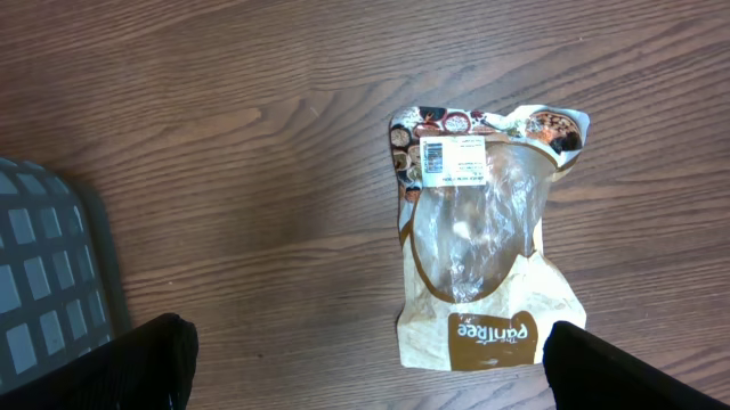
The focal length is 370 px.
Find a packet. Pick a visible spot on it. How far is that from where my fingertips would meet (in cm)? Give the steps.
Where the fingertips would meet: pixel (361, 336), depth ≈ 9.5 cm
Packet: pixel (480, 161), depth ≈ 27.8 cm
Forward = object depth - fingertip depth = 27.8 - 9.5 = 18.3 cm
Right of the fingertips ≈ 8.8 cm
Down from the fingertips ≈ -6.7 cm
Distance = √(forward² + right² + down²) = √(18.3² + 8.8² + (-6.7)²) = 21.4 cm
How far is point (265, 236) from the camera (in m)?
0.326
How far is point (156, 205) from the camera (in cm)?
32.6
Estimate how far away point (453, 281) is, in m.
0.298
